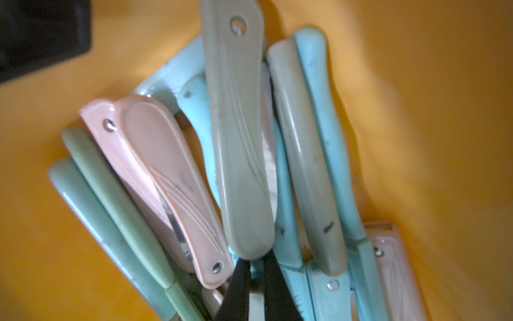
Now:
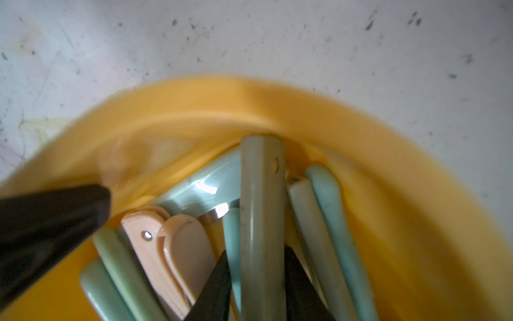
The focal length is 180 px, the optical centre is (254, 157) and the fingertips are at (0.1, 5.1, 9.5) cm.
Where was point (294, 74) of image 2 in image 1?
out of view
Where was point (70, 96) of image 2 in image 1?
out of view
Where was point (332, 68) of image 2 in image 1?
out of view
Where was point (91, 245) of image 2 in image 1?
[60, 144]
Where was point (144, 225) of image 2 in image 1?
[103, 112]
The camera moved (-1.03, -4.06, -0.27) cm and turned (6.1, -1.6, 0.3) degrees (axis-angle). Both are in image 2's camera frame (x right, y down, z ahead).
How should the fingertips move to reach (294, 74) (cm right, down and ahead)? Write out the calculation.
Same point in image 1: out of view, so can't triangulate
Depth by eye ~ 8.4 cm
Right of the camera ~ 1.9 cm
Down from the camera ~ -3.6 cm
Offset = (right, down, depth) - fingertips = (1.9, -3.6, 8.4) - (0.1, 5.1, 9.5) = (1.8, -8.7, -1.1) cm
Between the fingers? no
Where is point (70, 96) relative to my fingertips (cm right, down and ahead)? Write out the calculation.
Same point in image 1: out of view, so can't triangulate
Depth by eye ~ 10.6 cm
Right of the camera ~ -10.9 cm
Down from the camera ~ -3.4 cm
Offset = (right, down, depth) - fingertips = (-10.9, -3.4, 10.6) - (0.1, 5.1, 9.5) = (-11.0, -8.5, 1.1) cm
Between the fingers? no
